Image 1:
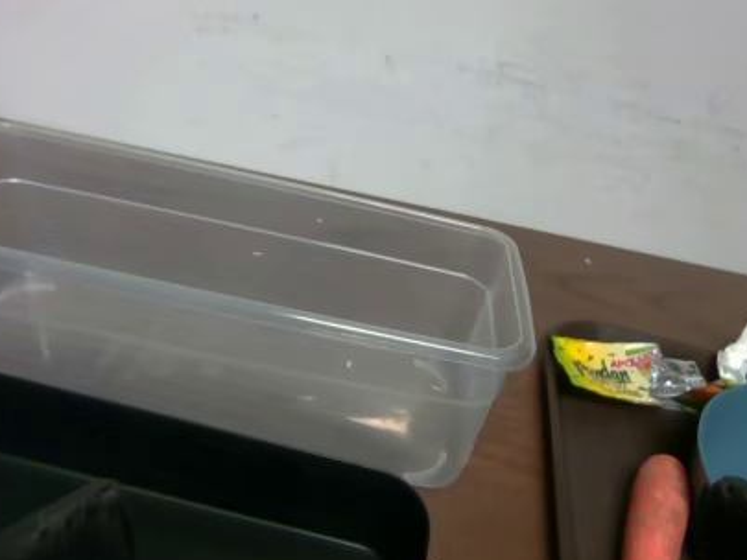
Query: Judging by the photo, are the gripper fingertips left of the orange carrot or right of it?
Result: Left
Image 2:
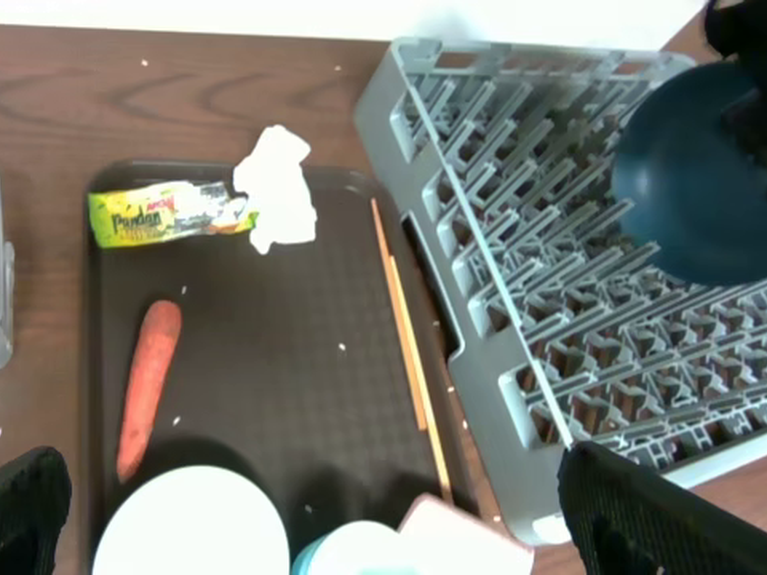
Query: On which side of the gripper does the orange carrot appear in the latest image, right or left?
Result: Left
